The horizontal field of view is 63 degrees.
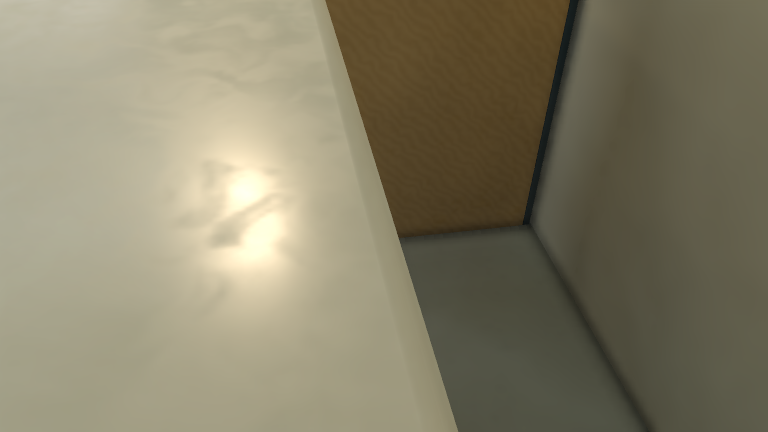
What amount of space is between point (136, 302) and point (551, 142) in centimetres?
130.2

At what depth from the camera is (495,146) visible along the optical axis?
1.381 m

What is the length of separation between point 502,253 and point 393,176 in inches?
12.68

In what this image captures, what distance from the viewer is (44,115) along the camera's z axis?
0.863 ft

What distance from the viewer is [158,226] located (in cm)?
20.9

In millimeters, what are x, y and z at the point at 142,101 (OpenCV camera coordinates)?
(-106, -50, 274)

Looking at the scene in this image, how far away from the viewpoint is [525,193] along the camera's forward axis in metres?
1.485

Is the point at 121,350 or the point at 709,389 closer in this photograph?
the point at 121,350

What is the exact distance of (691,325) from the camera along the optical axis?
0.964 m

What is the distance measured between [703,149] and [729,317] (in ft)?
0.787

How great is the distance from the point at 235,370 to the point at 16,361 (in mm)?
58

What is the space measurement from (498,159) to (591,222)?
26.3 cm

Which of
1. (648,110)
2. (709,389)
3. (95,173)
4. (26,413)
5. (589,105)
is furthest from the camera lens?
(589,105)

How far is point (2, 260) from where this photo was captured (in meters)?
0.195

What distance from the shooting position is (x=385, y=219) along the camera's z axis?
21.9 centimetres

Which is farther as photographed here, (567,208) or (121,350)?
(567,208)

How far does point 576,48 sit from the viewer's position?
123.7cm

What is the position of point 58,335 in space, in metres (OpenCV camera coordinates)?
(-0.090, 0.033, 0.173)

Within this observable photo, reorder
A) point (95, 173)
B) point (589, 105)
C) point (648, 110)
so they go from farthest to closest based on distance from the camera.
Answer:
point (589, 105) > point (648, 110) > point (95, 173)

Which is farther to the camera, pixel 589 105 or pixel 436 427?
pixel 589 105

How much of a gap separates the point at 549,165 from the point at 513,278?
0.267m

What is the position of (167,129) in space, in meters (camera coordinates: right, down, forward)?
(-0.089, -0.035, 0.257)

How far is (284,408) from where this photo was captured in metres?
0.156
